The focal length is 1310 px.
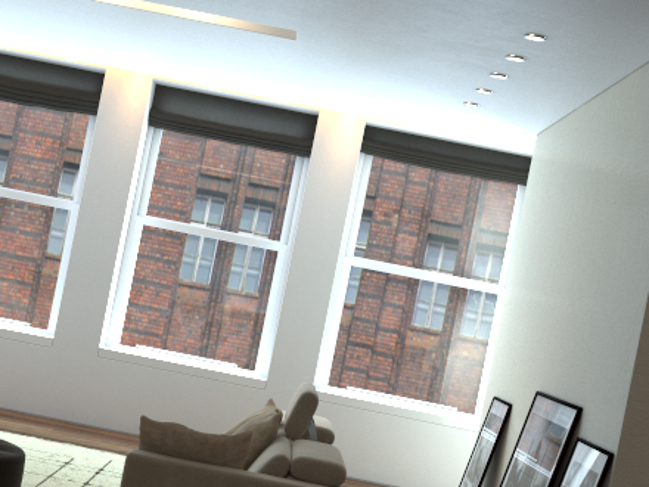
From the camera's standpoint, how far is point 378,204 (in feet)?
37.6

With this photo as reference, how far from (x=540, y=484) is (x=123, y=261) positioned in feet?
17.4

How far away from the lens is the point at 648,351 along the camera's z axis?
20.0 feet

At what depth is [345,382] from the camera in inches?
447

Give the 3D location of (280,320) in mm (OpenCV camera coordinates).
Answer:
(-369, 656, 11036)

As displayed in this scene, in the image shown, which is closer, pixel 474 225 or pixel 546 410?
pixel 546 410

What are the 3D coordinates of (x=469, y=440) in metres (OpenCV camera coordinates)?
(1.22, 1.66, 11.04)

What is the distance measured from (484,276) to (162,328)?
9.32 feet

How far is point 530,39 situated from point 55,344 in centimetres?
555

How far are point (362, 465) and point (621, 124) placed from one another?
15.2ft

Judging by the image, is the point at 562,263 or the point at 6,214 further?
the point at 6,214

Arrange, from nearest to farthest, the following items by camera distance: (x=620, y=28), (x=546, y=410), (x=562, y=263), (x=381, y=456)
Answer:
1. (x=620, y=28)
2. (x=546, y=410)
3. (x=562, y=263)
4. (x=381, y=456)

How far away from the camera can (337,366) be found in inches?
448

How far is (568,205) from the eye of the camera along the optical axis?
837 centimetres

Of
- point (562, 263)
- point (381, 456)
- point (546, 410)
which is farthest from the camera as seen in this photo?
point (381, 456)

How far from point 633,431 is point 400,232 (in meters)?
5.53

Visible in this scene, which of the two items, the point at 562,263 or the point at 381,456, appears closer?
the point at 562,263

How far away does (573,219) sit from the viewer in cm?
815

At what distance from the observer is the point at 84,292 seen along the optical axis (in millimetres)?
11001

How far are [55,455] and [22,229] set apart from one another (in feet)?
9.78

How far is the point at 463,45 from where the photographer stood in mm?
7489

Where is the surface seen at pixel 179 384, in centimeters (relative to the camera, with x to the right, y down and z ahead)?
(-123, 119, 1099)

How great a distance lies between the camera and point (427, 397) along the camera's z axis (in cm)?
1138
